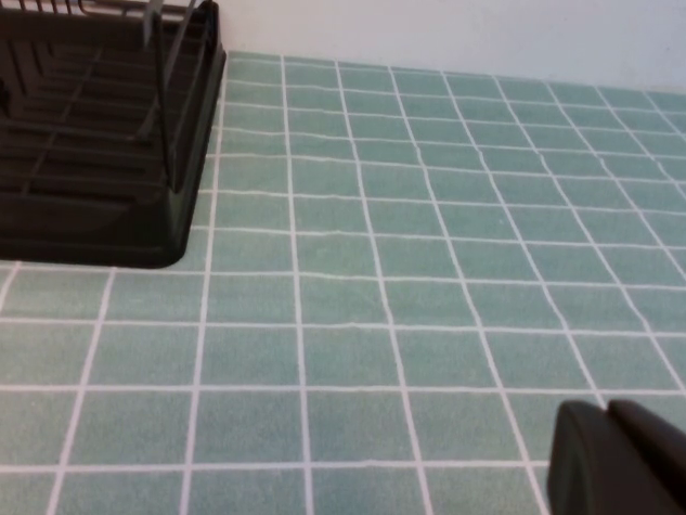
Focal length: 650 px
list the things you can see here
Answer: a rack, a gridded surface, a pale wall and part of a gripper
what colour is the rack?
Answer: the rack is black.
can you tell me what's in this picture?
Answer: a green surface with a grid of pale lines has a black rack on it at the upper left, and part of a dark gripper shows in the lower right corner.
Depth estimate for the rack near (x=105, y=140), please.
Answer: 42.5cm.
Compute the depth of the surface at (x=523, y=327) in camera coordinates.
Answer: 37.9cm.
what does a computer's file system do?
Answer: it organises how files are stored and found on a drive.
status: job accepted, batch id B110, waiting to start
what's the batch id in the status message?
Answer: it's B110
